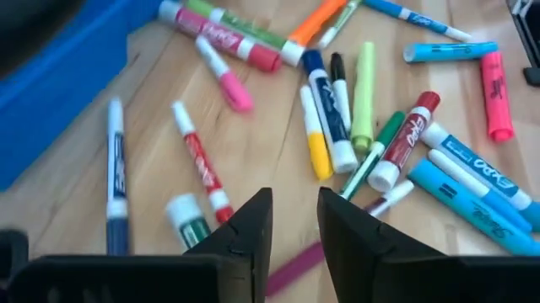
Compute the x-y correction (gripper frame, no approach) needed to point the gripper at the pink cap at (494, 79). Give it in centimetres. right by 21.9 cm, then up by 3.3 cm
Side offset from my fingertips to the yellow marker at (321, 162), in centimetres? right by 2.6 cm
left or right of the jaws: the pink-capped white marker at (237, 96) left
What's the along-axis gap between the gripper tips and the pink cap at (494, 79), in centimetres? 19.4 cm
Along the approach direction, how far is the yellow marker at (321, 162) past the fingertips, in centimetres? 8.9 cm
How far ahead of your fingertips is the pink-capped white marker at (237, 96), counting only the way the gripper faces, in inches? 4.8 in
